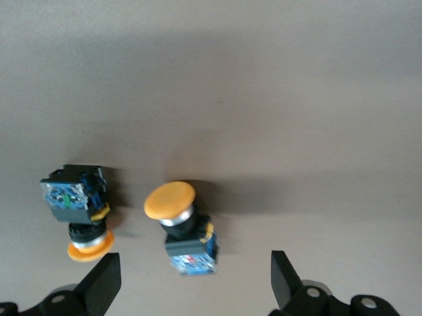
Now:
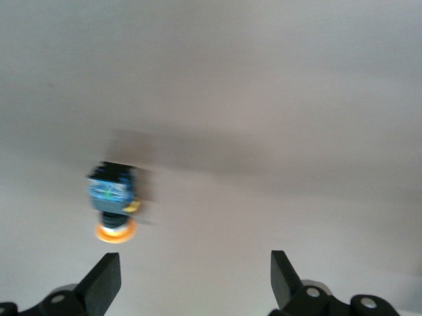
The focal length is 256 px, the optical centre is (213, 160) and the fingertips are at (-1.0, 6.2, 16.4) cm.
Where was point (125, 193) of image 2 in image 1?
[85, 196]
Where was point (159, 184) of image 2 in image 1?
[131, 183]
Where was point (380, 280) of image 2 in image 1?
out of view
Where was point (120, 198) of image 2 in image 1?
[81, 203]
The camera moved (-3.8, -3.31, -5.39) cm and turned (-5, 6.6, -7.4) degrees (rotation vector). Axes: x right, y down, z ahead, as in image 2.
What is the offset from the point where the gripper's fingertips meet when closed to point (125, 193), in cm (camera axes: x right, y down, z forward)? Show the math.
Match in image 1: (85, 196)
Lens distortion: small
Corrected for the turn = (85, 196) rotated by (5, -6.6, 7.4) degrees = (44, 155)
Parallax in x = 44 − 125 = -81 px
Pixels from centre = 44 − 213 = -169 px
Depth = (focal length × move right − pixels from centre × move ahead) ÷ parallax = (256 × (-3.8) − (-169) × (-5.39)) ÷ (-81) = (-972.8 − 910.91) ÷ (-81) = -1883.71 ÷ (-81) = 23.3 cm
Right of the camera = (x − centre x) × depth ÷ focal length = (125 − 213) × 23.3 ÷ 256 = -8.0 cm
Down from the camera = (y − centre y) × depth ÷ focal length = (193 − 160) × 23.3 ÷ 256 = 3.0 cm
Offset = (right, down, depth) − fingertips = (-8.0, 3.0, 23.3) − (-1.0, 6.2, 16.4) = (-7.0, -3.2, 6.9) cm
Would the fingertips close on that exact spot? no
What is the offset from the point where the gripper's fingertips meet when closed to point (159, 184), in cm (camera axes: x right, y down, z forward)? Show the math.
Match in image 1: (131, 183)
Lens distortion: small
Corrected for the turn = (131, 183) rotated by (5, -6.6, 7.4) degrees = (96, 148)
Parallax in x = 96 − 159 = -63 px
Pixels from centre = 96 − 213 = -117 px
Depth = (focal length × move right − pixels from centre × move ahead) ÷ parallax = (256 × (-3.8) − (-117) × (-5.39)) ÷ (-63) = (-972.8 − 630.63) ÷ (-63) = -1603.43 ÷ (-63) = 25.5 cm
Right of the camera = (x − centre x) × depth ÷ focal length = (159 − 213) × 25.5 ÷ 256 = -5.4 cm
Down from the camera = (y − centre y) × depth ÷ focal length = (184 − 160) × 25.5 ÷ 256 = 2.4 cm
Offset = (right, down, depth) − fingertips = (-5.4, 2.4, 25.5) − (-1.0, 6.2, 16.4) = (-4.4, -3.8, 9.1) cm
Would the fingertips close on that exact spot? no
